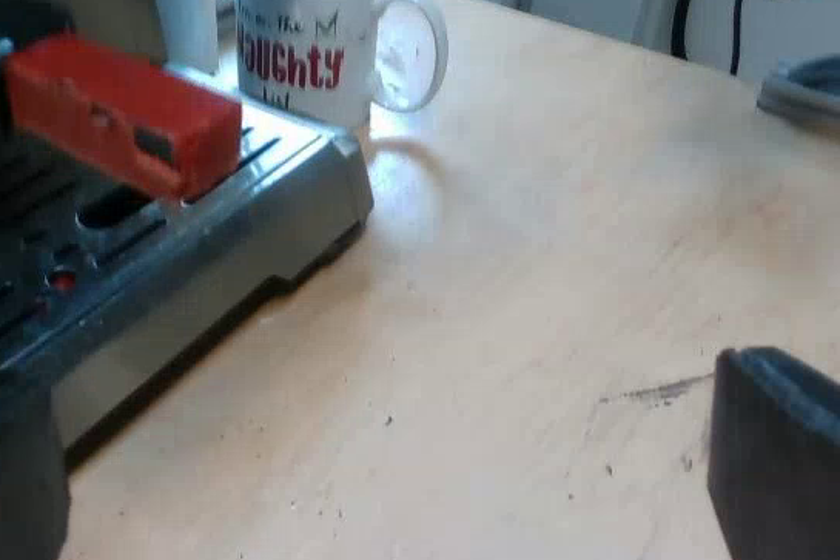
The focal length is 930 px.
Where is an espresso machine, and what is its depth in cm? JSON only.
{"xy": [40, 281], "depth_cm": 34.3}
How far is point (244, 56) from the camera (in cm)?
52.0
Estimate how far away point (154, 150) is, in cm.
17.3
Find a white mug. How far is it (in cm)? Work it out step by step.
Position in the image: (310, 3)
Opposite edges: (238, 28), (444, 28)
Span in the image = 444 - 238 = 206 px
True span ≈ 11.3 cm
Distance from the camera = focal length · true span / span in the image = 930 · 11.3 / 206 = 51.0 cm
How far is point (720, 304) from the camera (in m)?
0.439
